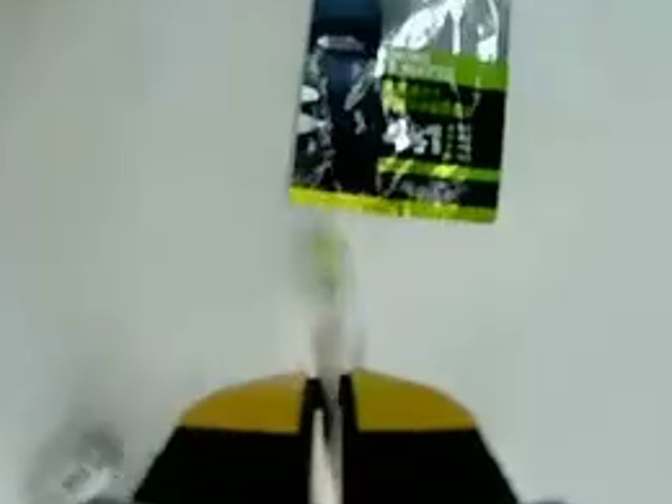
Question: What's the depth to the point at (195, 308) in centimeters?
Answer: 29.8 cm

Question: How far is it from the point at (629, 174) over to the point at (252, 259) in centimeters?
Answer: 23.7 cm

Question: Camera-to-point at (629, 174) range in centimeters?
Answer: 30.6 cm

